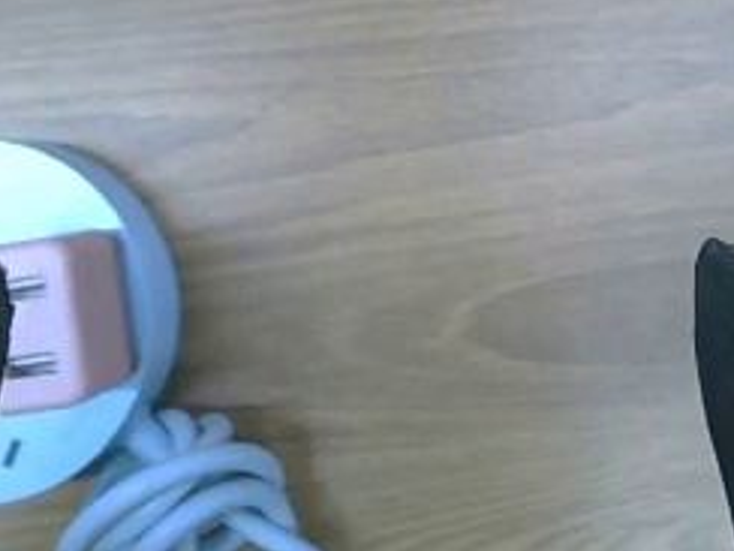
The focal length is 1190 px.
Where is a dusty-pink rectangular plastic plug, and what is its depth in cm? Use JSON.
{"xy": [70, 353], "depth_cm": 27.5}
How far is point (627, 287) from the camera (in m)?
0.34
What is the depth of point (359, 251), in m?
0.35
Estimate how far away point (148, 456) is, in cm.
32.3
